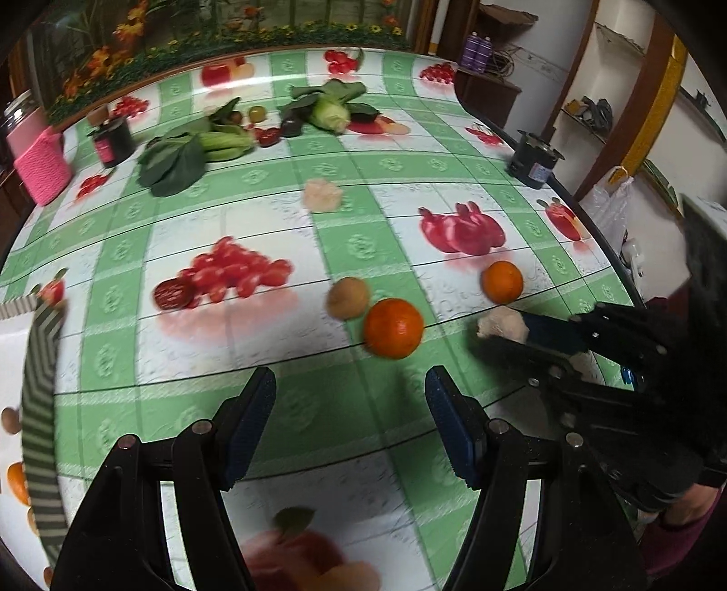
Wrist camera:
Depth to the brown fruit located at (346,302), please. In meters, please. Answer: Around 0.157 m
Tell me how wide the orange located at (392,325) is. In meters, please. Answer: Around 0.031 m
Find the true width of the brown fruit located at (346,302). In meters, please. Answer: Around 0.024 m
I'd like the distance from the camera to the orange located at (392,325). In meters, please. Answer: Around 0.136 m
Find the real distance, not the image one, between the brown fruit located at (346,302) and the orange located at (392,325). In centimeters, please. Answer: Around 3.3 cm
